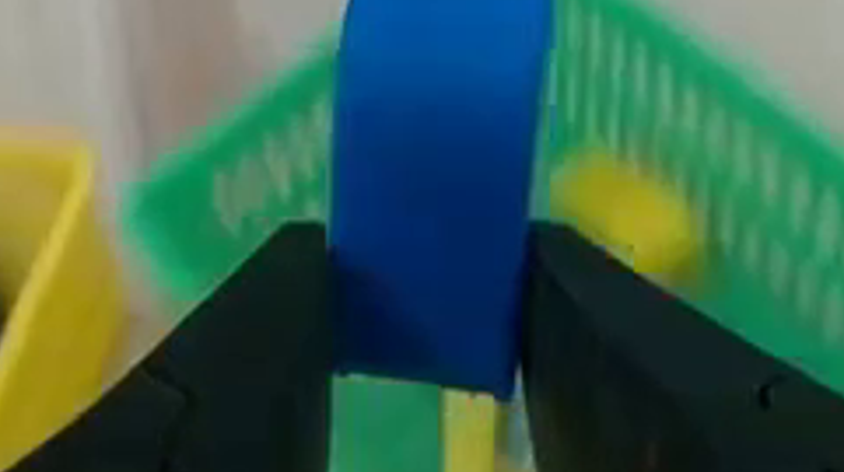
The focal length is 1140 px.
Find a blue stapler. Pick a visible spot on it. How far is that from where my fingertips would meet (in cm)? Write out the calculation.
Where the fingertips would meet: at (438, 273), depth ~ 11.0 cm
Blue stapler: at (439, 176), depth ~ 9.8 cm
Forward = object depth - fingertip depth = 9.8 - 11.0 = -1.2 cm
Right of the fingertips ~ -0.1 cm
Down from the fingertips ~ -1.0 cm
Distance = sqrt(forward**2 + right**2 + down**2) = sqrt((-1.2)**2 + (-0.1)**2 + (-1.0)**2) = 1.6 cm
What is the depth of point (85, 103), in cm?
33.5
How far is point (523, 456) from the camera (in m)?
0.229
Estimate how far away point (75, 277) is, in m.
0.246
